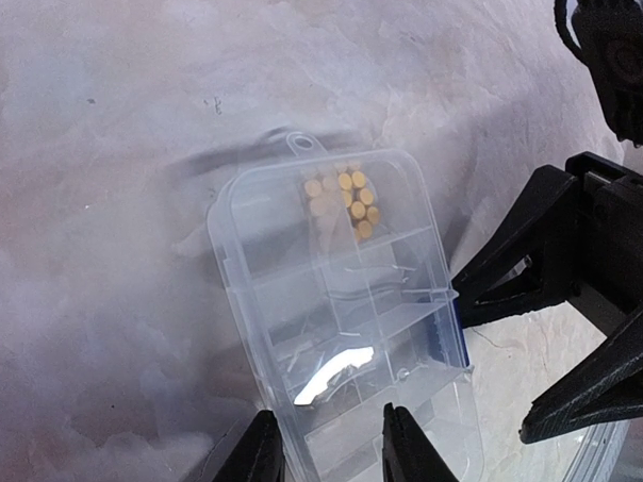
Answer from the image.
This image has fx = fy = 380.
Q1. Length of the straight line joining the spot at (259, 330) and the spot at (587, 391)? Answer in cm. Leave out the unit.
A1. 9.3

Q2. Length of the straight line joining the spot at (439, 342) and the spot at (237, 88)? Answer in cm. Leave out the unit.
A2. 11.4

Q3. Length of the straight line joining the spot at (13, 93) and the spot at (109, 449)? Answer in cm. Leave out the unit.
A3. 9.6

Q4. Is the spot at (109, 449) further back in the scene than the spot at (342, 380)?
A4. nope

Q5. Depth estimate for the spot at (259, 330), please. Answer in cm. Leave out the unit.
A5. 10.1

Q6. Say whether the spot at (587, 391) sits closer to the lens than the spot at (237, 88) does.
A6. yep

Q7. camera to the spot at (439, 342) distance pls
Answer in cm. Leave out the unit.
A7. 13.4

